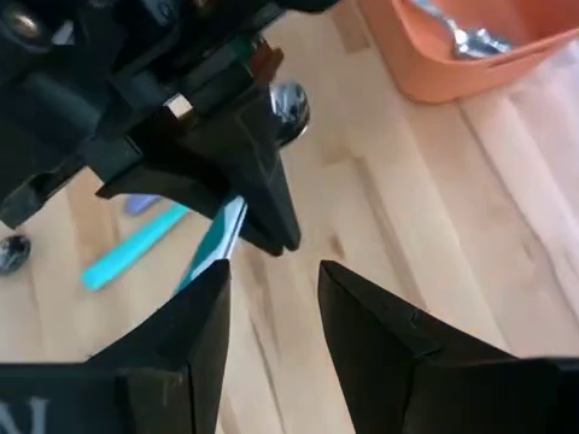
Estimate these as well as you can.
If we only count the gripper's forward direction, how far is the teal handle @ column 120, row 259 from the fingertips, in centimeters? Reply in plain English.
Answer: The approach depth from the fingertips to the teal handle @ column 120, row 259 is about 18.9 centimeters.
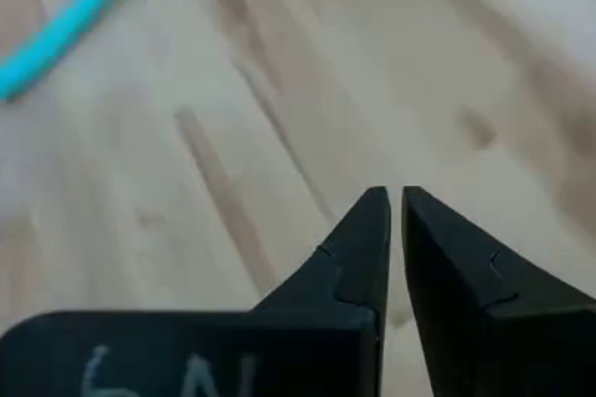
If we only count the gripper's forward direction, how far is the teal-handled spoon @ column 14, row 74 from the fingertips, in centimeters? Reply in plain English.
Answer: The approach depth from the fingertips to the teal-handled spoon @ column 14, row 74 is about 16.9 centimeters.
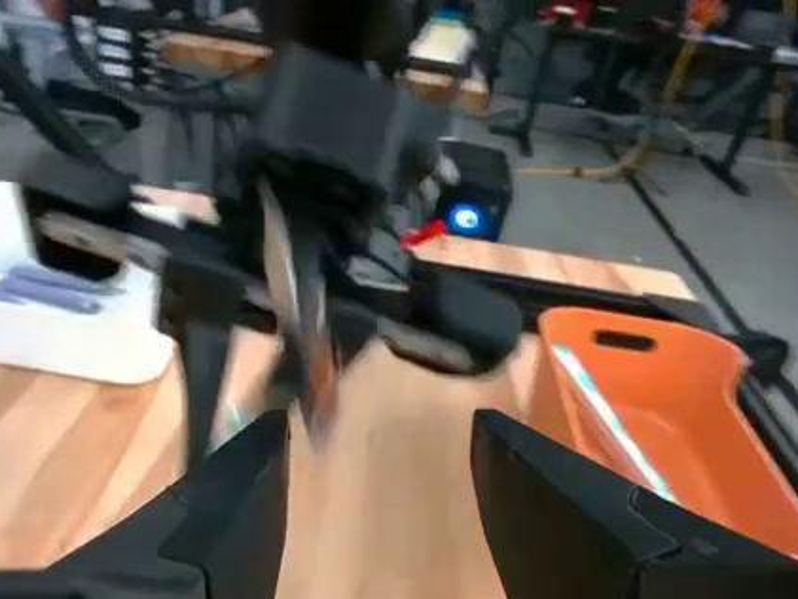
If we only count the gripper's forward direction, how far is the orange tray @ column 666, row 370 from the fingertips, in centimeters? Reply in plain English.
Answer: The approach depth from the fingertips to the orange tray @ column 666, row 370 is about 31.9 centimeters.
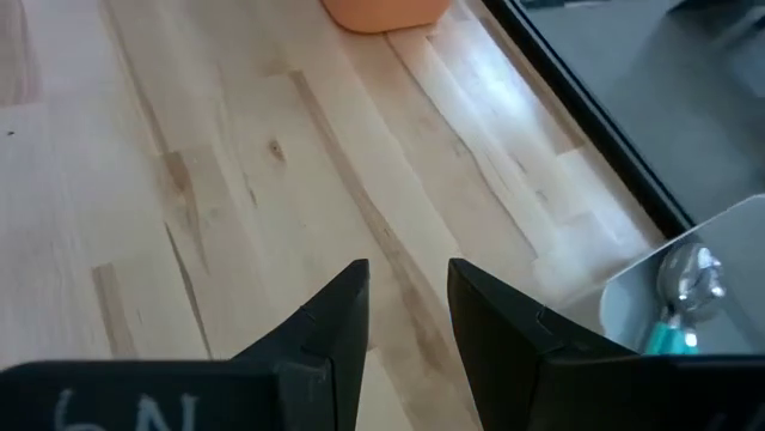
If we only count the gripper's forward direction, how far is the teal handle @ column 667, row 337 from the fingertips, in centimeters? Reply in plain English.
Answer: The approach depth from the fingertips to the teal handle @ column 667, row 337 is about 12.0 centimeters.
